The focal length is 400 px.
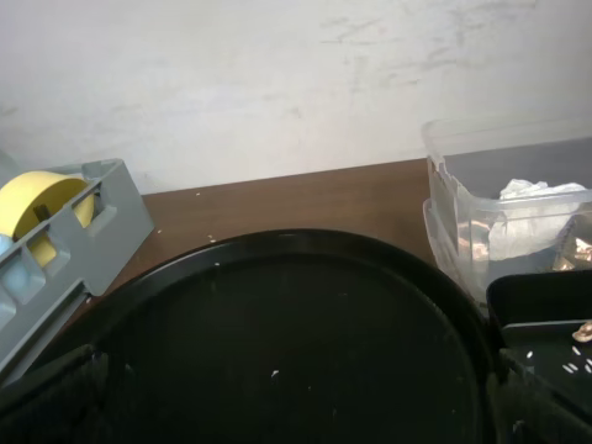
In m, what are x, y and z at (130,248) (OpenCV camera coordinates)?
(-0.206, 0.033, 0.496)

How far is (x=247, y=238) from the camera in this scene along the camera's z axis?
0.450 meters

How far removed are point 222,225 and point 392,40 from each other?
329 mm

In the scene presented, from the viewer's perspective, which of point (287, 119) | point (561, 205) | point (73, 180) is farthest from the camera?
point (287, 119)

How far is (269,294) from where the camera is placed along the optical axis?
0.382 m

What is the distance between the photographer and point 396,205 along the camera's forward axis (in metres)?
0.492

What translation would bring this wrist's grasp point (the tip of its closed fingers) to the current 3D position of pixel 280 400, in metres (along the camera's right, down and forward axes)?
(-0.010, 0.090, 0.185)

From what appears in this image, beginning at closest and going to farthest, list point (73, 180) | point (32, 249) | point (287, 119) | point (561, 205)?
point (561, 205)
point (32, 249)
point (73, 180)
point (287, 119)

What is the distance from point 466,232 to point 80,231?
374 millimetres

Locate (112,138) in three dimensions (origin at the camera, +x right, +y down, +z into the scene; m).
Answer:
(-0.289, -0.132, 0.629)

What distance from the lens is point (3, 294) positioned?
0.330m

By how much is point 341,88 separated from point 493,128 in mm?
222

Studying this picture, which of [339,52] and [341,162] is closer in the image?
[339,52]

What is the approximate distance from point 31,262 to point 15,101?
39.5cm

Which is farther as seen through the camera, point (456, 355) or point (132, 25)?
point (132, 25)

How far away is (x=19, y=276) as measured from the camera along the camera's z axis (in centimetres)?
35.0

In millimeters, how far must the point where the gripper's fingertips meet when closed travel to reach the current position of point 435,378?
213

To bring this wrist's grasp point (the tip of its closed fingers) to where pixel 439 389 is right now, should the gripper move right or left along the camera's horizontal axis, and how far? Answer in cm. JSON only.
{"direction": "right", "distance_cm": 9.5}

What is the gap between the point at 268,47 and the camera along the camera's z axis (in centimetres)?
53.9

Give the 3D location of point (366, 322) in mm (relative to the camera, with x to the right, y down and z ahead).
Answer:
(58, 82, 327)

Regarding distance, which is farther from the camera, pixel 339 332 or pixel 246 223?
pixel 246 223

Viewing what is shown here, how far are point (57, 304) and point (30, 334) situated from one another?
39 millimetres

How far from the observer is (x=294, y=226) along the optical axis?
1.621 ft

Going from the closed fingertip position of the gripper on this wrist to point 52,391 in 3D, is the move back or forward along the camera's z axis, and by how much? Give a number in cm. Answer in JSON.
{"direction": "back", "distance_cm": 2.0}

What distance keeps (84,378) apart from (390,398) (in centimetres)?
22.6

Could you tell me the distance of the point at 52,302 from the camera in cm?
37.1

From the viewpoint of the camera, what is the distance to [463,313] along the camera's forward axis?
302 millimetres
